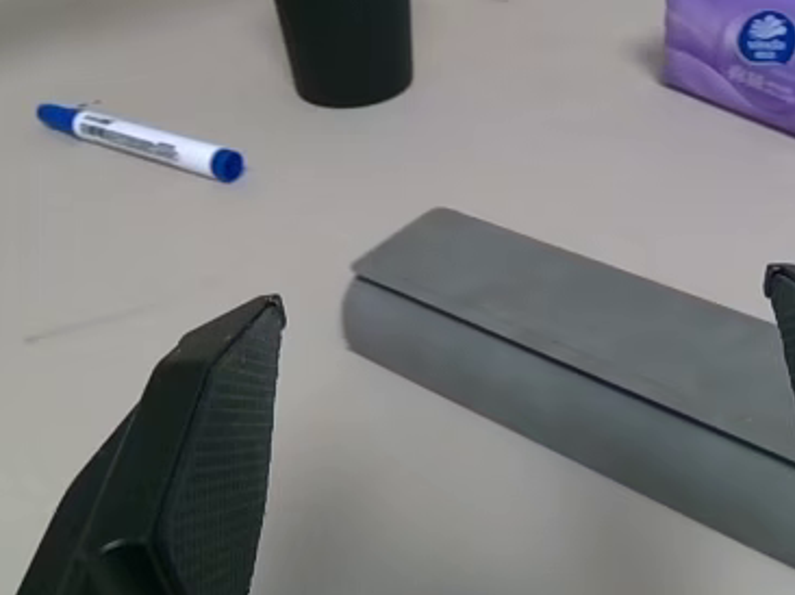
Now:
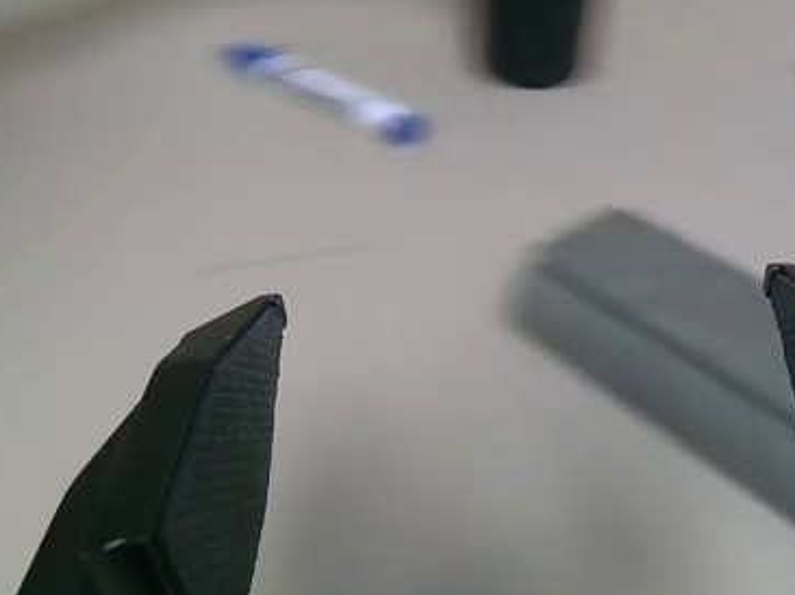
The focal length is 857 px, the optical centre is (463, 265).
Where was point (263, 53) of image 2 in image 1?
[74, 110]
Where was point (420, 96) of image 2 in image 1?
[240, 132]
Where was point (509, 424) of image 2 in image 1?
[346, 454]
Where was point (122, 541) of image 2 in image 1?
on the gripper
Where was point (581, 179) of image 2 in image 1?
[409, 189]
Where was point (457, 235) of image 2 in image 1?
[283, 267]
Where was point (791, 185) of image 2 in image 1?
[621, 163]
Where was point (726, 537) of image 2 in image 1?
[580, 531]
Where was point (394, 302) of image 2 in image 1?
hidden
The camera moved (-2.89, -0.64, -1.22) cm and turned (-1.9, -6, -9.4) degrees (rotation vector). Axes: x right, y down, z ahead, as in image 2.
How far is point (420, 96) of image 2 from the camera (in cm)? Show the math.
Match in image 1: (240, 132)
Lens distortion: small
Corrected for the turn = (240, 132) rotated by (1.9, 6, 9.4) degrees = (359, 79)
Shift in x = 359 − 420 = -61 px
Pixels from centre = 359 − 463 = -104 px
Depth = (focal length × move right − pixels from centre × move ahead) ÷ shift = (857 × (-2.89) − (-104) × (-1.22)) ÷ (-61) = (-2476.73 − 126.88) ÷ (-61) = -2603.61 ÷ (-61) = 42.7 cm
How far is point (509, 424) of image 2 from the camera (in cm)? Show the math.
Match in image 1: (346, 454)
Lens distortion: small
Corrected for the turn = (346, 454) rotated by (1.9, 6, 9.4) degrees = (410, 409)
Shift in x = 410 − 509 = -99 px
Pixels from centre = 410 − 463 = -53 px
Depth = (focal length × move right − pixels from centre × move ahead) ÷ shift = (857 × (-2.89) − (-53) × (-1.22)) ÷ (-99) = (-2476.73 − 64.66) ÷ (-99) = -2541.39 ÷ (-99) = 25.7 cm
